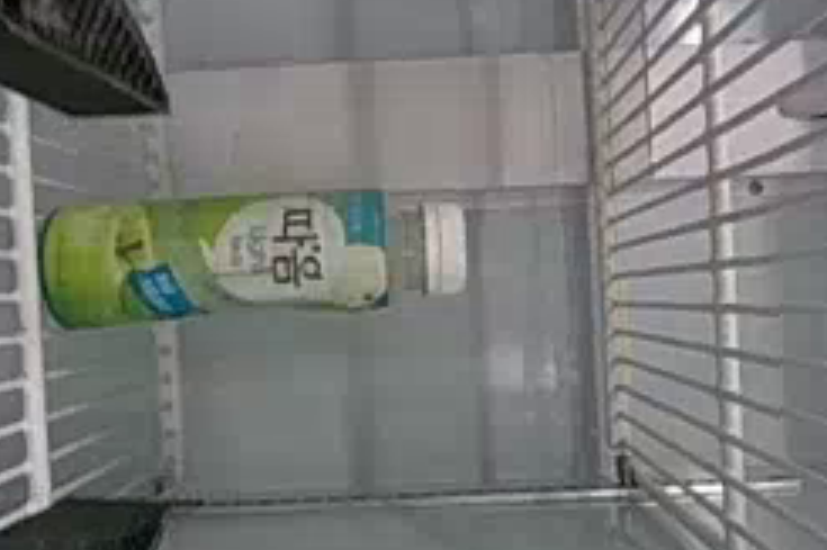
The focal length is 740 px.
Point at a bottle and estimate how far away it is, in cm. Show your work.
Location: (160, 261)
Opposite edges: (41, 269), (463, 243)
Span in pixels = sqrt((463 - 41)^2 + (269 - 243)^2) = 423 px
True span ≈ 17.3 cm
Distance = focal length * true span / span in pixels = 740 * 17.3 / 423 = 30.3 cm
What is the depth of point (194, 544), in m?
0.378
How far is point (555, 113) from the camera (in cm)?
46.0
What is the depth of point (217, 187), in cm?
46.0
